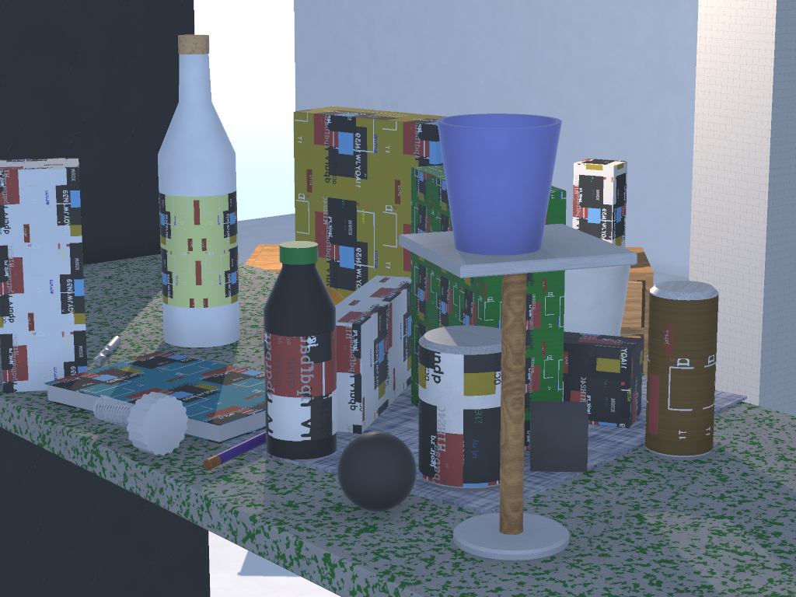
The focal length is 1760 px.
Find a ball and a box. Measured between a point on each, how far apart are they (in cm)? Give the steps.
Ball: at (376, 471), depth ≈ 122.9 cm
Box: at (40, 274), depth ≈ 154.9 cm
Difference in the image plane ≈ 33.2 cm
Depth difference = 154.9 − 122.9 = 32.0 cm
Total distance = √(difference in the image plane² + depth difference²) = √(33.2² + 32.0²) = 46.1 cm
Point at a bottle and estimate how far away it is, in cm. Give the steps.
Position in the image: (198, 212)
Edge pixels: (193, 34), (201, 346)
Span in pixels = √((201 − 193)² + (346 − 34)²) = 312 px
Physical span ≈ 30.3 cm
Depth = focal length × physical span ÷ span in pixels = 1760 × 30.3 ÷ 312 = 170.9 cm
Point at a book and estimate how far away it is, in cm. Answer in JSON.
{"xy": [193, 381], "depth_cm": 153.3}
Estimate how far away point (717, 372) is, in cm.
309.8
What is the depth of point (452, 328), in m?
1.32
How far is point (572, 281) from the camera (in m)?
1.53
